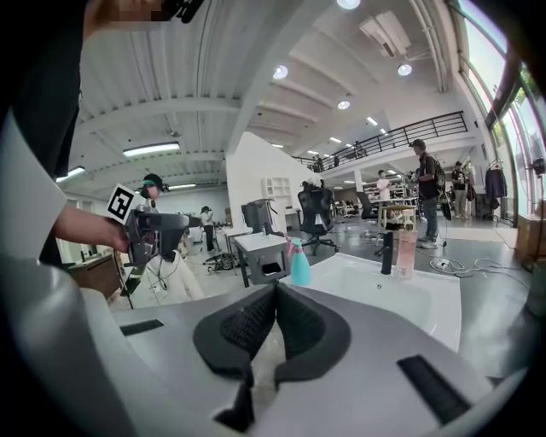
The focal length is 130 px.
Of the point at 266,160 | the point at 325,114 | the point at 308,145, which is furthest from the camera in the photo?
the point at 308,145

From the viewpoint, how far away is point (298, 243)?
1.627 feet

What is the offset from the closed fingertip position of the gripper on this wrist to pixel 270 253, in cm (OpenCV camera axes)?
(-4.2, 26.5, 114.3)

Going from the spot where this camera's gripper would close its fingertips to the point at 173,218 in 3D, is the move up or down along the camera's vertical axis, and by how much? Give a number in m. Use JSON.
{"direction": "up", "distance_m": 0.058}

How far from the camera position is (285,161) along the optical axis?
4.58 m

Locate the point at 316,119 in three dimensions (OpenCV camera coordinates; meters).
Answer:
(2.493, -6.129, 6.510)

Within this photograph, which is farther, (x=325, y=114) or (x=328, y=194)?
(x=325, y=114)

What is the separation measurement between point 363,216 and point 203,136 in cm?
391.2

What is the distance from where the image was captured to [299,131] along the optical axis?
7330 millimetres

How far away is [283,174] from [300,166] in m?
1.00

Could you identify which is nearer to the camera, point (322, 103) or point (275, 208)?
point (275, 208)

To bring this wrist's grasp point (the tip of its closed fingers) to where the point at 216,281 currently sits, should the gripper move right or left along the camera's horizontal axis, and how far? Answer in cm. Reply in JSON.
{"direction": "left", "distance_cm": 107.2}

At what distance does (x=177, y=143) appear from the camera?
194.0cm

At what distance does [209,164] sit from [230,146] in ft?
5.60

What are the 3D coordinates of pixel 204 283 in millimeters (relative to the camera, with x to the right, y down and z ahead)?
(-1285, 1147, 2052)

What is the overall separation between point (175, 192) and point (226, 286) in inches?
170.58

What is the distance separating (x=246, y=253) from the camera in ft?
3.98

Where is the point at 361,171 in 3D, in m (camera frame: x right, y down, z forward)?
(4.290, -2.472, 5.522)

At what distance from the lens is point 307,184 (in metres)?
1.87

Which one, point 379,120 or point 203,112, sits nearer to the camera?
point 203,112

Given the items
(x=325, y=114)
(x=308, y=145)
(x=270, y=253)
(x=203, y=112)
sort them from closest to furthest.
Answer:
(x=270, y=253), (x=203, y=112), (x=325, y=114), (x=308, y=145)

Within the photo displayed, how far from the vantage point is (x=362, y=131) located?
5746 millimetres

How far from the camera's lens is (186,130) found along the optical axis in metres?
2.02

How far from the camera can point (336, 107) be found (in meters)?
5.34

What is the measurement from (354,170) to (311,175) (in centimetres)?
244.8

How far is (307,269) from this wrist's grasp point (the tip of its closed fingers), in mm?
439

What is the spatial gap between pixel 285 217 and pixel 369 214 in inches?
109.80
